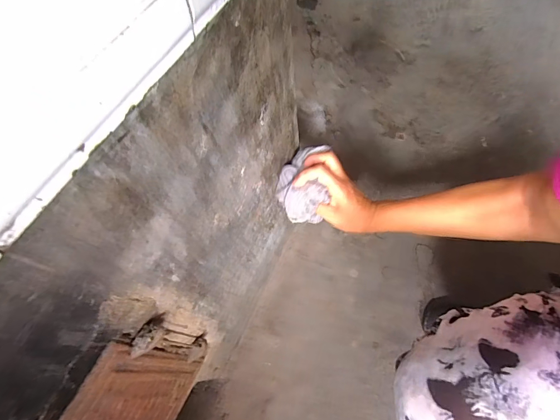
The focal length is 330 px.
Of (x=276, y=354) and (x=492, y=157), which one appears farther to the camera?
(x=492, y=157)

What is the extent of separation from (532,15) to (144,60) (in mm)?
1248

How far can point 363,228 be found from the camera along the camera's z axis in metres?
0.502

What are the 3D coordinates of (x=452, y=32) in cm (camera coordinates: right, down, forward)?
(52.3, -53.8, 92.4)

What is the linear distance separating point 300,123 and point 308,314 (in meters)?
0.457

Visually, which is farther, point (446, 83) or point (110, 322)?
point (446, 83)

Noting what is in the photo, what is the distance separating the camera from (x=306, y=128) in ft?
2.688

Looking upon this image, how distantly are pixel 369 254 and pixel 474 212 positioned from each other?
0.286 metres

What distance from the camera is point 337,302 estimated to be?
0.654 meters

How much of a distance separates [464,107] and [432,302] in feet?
1.692

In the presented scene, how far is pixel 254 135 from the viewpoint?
36.2 cm

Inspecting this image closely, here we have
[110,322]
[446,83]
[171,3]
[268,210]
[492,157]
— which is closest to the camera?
[171,3]

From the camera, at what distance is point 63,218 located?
18.2 centimetres

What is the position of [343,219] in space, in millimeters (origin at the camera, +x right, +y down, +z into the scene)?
(98, 13, 501)

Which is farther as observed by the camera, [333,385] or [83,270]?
[333,385]

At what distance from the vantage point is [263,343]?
639 millimetres

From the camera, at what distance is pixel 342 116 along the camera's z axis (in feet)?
2.752

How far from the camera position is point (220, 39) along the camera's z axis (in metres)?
0.237

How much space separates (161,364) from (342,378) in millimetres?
363

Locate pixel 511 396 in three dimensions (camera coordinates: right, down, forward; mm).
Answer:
(171, 137, 243)

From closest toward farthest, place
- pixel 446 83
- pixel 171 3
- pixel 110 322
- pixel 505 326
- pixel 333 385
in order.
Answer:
pixel 171 3 < pixel 110 322 < pixel 505 326 < pixel 333 385 < pixel 446 83

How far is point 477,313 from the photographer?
1.076 feet

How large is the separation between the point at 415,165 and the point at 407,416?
0.595 m
